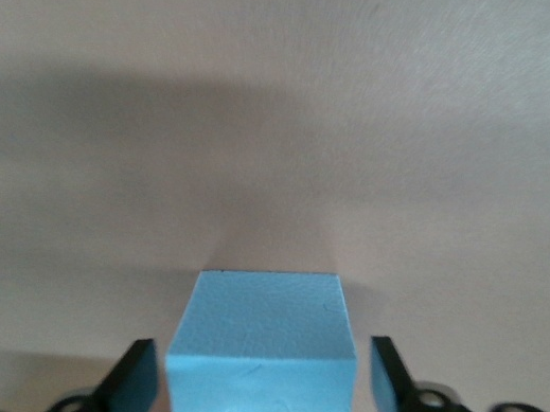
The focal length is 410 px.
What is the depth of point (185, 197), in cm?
17.0
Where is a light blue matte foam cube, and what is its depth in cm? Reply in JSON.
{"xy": [261, 359], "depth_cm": 12.2}
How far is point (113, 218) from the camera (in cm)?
17.3
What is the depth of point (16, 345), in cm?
19.0
